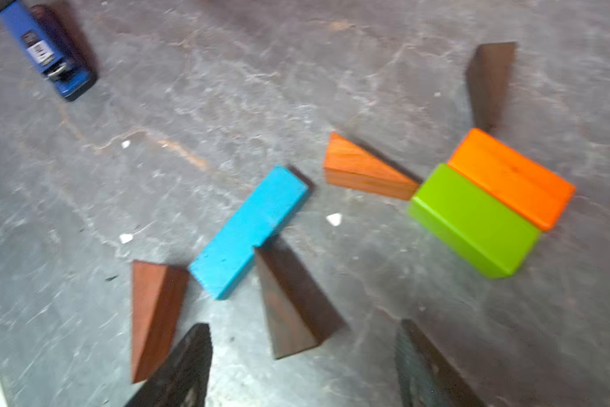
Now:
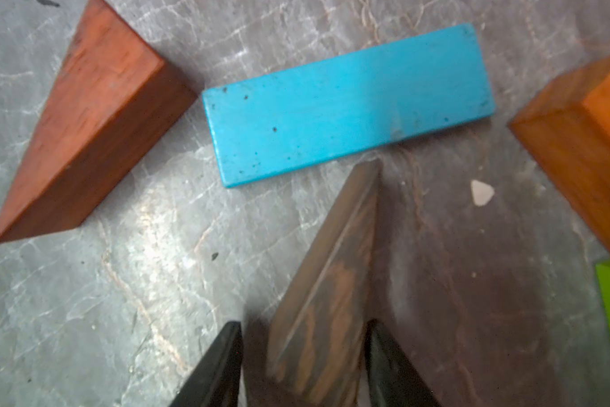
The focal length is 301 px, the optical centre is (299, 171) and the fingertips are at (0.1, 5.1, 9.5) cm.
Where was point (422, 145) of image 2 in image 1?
[295, 219]
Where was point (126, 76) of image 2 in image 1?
[155, 281]
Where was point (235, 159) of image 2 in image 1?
[214, 284]
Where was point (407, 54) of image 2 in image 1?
[261, 191]
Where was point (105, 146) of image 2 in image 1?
[159, 315]
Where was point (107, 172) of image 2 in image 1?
[165, 328]
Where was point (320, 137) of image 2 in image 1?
[244, 249]
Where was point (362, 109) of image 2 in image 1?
[254, 225]
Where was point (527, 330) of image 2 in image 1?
[398, 265]
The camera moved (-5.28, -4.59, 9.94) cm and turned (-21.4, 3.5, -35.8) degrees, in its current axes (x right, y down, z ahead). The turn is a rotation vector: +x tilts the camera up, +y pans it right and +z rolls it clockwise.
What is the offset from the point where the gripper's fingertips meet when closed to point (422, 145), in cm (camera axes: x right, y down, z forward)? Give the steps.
In image 1: (295, 219)
Lens distortion: small
Without the rotation = (295, 219) rotated by (21.4, -3.5, 35.8) degrees = (284, 95)
Shift in x = 284 - 422 = -138 px
Pixels from centre = 284 - 299 = -15 px
Depth = (focal length · move right - pixels from centre · move ahead) / shift = (301 · (-5.28) - (-15) · 9.94) / (-138) = (-1589.28 - (-149.1)) / (-138) = -1440.18 / (-138) = 10.4 cm
Right of the camera = (x - centre x) · depth / focal length = (422 - 299) · 10.4 / 301 = 4.2 cm
Down from the camera = (y - centre y) · depth / focal length = (145 - 171) · 10.4 / 301 = -0.9 cm
From the fingertips = (right, down, depth) - fingertips = (4.2, -0.9, 10.4) - (0.1, 5.1, 9.5) = (4.1, -6.0, 0.9) cm
Between the fingers? no
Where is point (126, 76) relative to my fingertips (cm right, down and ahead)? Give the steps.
In image 1: (155, 281)
Lens distortion: small, but non-square pixels can throw off triangulation
Estimated depth ≈ 7.6 cm
Right of the camera ≈ -4.4 cm
Down from the camera ≈ -2.2 cm
From the fingertips = (right, down, depth) - fingertips = (-4.4, -2.2, 7.6) - (0.1, 5.1, 9.5) = (-4.5, -7.3, -1.9) cm
Between the fingers? no
